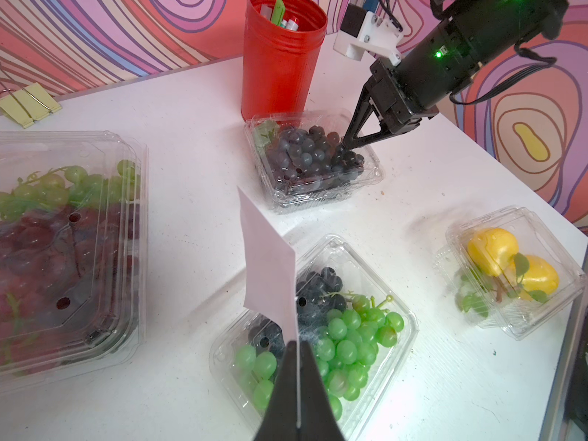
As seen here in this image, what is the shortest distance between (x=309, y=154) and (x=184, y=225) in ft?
0.585

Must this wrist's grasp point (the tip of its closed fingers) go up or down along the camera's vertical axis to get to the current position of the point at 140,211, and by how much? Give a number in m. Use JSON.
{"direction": "up", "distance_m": 0.058}

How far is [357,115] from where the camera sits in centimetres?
30.9

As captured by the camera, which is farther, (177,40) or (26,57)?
(177,40)

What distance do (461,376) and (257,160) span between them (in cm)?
35.2

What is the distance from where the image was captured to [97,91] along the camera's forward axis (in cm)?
38.2

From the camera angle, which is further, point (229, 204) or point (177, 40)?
point (177, 40)

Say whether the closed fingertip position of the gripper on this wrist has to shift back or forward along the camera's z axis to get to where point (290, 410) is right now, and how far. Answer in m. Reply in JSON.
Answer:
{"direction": "back", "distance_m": 0.032}

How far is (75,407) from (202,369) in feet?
0.331

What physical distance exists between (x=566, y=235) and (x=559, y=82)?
26.8cm

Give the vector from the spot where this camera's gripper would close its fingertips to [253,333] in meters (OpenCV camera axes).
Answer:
(-0.041, 0.054, 0.147)

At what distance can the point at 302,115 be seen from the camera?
355 mm

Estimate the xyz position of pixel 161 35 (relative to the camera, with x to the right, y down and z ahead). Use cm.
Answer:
(-22.1, -29.1, 41.1)

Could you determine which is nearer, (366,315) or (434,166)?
(366,315)

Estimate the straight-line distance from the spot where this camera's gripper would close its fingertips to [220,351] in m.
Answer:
0.191

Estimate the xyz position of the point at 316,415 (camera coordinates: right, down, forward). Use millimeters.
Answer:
(6, 46, 63)

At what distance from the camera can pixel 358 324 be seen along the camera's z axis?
0.798 feet

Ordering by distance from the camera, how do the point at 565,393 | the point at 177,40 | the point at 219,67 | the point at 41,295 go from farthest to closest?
1. the point at 219,67
2. the point at 177,40
3. the point at 565,393
4. the point at 41,295

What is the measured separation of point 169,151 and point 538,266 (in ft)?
1.705

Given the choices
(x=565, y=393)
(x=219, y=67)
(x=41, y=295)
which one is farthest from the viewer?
(x=219, y=67)

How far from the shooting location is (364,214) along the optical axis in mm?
379

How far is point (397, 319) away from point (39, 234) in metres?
0.335

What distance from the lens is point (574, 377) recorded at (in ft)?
1.065

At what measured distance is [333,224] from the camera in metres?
0.358

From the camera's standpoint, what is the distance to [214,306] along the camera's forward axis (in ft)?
0.896

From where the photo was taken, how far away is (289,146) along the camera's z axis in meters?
0.322

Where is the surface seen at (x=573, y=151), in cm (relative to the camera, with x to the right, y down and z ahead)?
(55.5, -12.8, 47.9)
